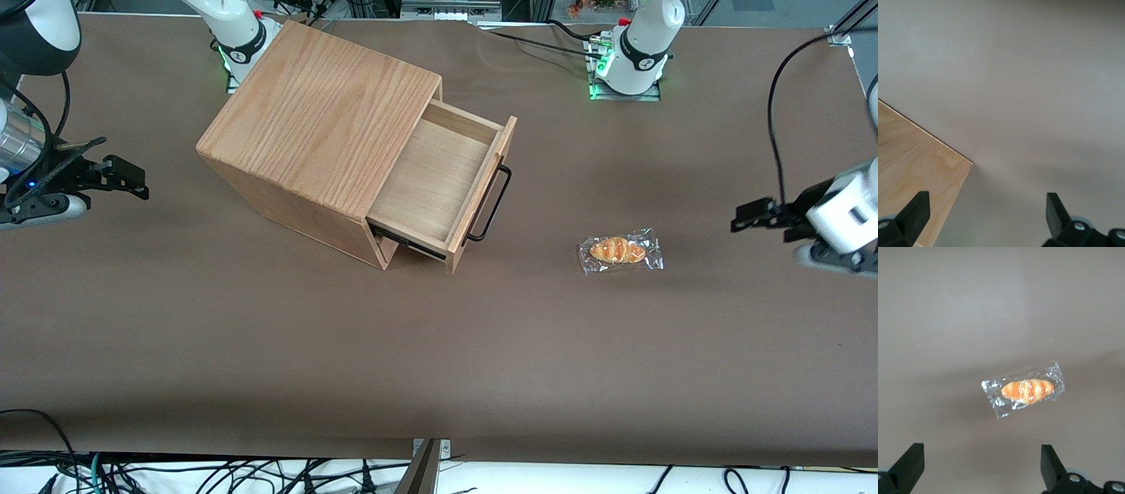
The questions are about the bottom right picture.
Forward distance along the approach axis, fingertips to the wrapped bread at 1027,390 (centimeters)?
approximately 34.5 centimeters
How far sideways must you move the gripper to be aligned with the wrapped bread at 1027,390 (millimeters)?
right 97 millimeters
